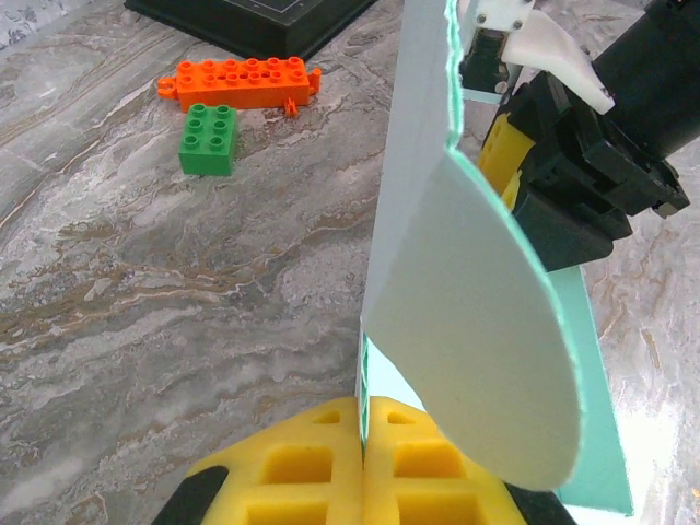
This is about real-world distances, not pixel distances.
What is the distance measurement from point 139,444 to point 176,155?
0.189 metres

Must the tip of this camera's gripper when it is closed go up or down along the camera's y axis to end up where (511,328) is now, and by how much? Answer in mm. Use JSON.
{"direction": "up", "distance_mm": 28}

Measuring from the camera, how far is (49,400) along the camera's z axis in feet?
0.660

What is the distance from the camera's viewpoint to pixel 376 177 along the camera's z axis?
30.6 cm

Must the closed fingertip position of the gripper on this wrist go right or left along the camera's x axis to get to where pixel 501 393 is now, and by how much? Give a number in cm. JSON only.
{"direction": "right", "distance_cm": 1.7}

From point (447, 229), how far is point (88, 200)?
28.3 cm

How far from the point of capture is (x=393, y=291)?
0.213 ft

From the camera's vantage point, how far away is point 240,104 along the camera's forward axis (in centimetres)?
32.5

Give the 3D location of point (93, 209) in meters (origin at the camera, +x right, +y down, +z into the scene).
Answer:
(-0.162, -0.033, 0.264)

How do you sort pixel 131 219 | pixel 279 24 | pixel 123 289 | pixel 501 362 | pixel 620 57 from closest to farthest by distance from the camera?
pixel 501 362
pixel 620 57
pixel 123 289
pixel 131 219
pixel 279 24

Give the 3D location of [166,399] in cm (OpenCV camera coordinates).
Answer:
(-9.2, 6.6, 20.7)

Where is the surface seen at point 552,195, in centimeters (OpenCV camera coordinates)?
(9.1, -3.1, 19.6)

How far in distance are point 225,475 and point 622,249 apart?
31.2 centimetres

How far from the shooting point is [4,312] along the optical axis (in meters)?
0.222

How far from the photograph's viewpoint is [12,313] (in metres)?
0.222

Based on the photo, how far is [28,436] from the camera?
19.2 centimetres

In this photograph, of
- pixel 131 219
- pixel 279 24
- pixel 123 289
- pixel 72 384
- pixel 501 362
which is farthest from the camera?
pixel 279 24

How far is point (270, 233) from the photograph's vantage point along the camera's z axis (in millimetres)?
269

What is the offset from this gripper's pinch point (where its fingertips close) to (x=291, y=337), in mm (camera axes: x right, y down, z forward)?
(-36, 5, 140)

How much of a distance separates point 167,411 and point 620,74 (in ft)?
0.834

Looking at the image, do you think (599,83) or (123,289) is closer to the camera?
(599,83)

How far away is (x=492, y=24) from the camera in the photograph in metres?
0.170

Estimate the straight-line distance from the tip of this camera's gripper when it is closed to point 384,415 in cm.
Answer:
1.4

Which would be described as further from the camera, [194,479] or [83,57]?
[83,57]

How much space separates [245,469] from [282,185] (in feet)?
0.807

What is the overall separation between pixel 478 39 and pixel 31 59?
1.159 ft

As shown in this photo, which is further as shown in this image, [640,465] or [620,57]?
[640,465]
